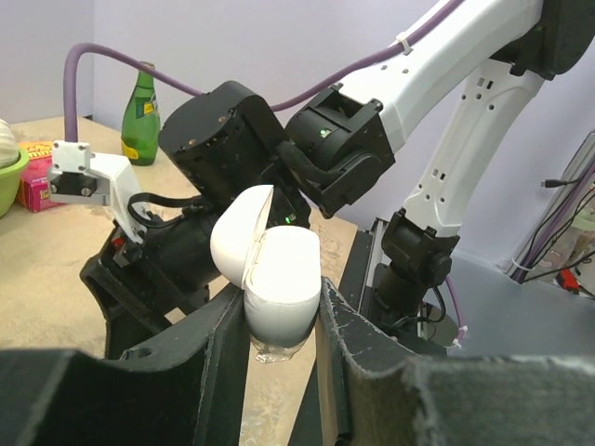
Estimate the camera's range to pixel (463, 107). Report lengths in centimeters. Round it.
39 cm.
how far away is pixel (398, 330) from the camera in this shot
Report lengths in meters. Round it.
0.48 m.
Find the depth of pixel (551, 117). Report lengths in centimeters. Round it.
62 cm.
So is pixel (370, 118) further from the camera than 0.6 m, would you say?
No.
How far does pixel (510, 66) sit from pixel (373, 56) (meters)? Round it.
0.15 m.
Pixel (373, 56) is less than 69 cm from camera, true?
Yes.
